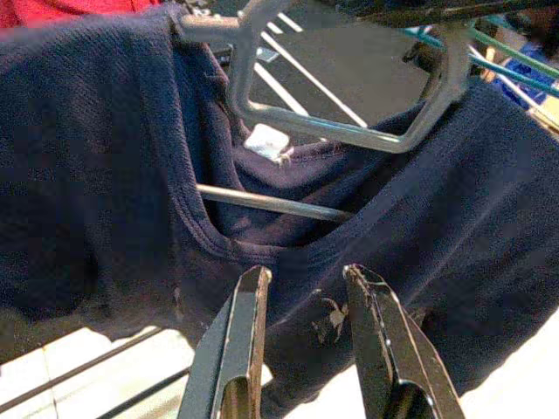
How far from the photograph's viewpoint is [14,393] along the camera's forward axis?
76.6cm

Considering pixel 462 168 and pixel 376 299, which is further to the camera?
pixel 462 168

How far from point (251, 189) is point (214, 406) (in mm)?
128

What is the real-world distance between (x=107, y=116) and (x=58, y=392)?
34.54 inches

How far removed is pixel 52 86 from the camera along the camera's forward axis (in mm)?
133

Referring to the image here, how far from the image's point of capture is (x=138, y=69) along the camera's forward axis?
0.134 m

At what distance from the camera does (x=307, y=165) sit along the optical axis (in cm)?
18.4

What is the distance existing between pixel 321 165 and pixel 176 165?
0.071 m

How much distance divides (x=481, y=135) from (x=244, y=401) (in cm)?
14.0

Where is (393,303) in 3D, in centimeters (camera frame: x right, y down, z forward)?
(2.7, 2.3, 8.7)

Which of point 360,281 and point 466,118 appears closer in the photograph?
point 360,281

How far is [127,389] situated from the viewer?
79.2 centimetres

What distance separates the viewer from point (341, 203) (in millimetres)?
178

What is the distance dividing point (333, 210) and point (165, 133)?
0.281 feet

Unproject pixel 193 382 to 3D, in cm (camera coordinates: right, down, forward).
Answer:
(-1.8, 3.4, 6.9)

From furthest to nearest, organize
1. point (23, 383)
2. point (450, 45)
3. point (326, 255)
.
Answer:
1. point (23, 383)
2. point (326, 255)
3. point (450, 45)

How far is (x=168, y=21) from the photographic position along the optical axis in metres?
0.133

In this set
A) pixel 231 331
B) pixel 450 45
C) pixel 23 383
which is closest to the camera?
pixel 231 331

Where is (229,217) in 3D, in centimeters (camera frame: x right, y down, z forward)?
(-2.8, 0.4, 18.1)

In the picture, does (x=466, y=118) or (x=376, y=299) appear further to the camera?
(x=466, y=118)

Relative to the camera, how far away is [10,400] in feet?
2.422

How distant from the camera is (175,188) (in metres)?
0.163

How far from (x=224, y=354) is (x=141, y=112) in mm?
109
